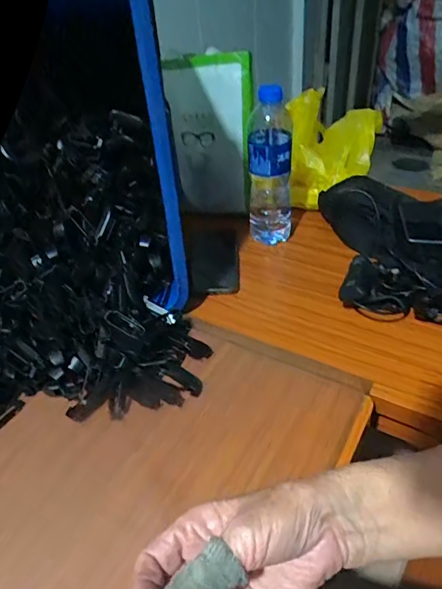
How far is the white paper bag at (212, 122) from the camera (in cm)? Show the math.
Edges: (211, 49), (211, 213)
True size ≈ 26.6 cm
Size in the image = 213 − 49 = 164 px
Focal length ≈ 460 px
Distance = focal length × true size ÷ size in the image = 460 × 26.6 ÷ 164 = 74.6 cm
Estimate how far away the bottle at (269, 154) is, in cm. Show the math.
Edges: (270, 83), (269, 245)
True size ≈ 23.7 cm
Size in the image = √((270 − 269)² + (245 − 83)²) = 162 px
Distance = focal length × true size ÷ size in the image = 460 × 23.7 ÷ 162 = 67.3 cm
